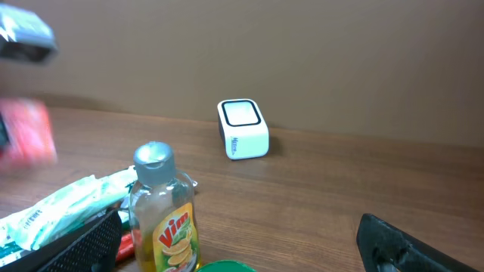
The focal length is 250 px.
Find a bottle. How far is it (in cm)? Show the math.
Position in the image: (162, 208)
Endpoints: (129, 211), (193, 204)
Apparent span = sqrt((193 - 129)^2 + (211 - 204)^2) = 64 px
Actual span: about 5.3 cm
Depth = focal length * actual span / apparent span = 250 * 5.3 / 64 = 20.7 cm
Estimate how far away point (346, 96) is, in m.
0.561
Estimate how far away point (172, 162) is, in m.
0.200
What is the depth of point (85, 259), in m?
0.074
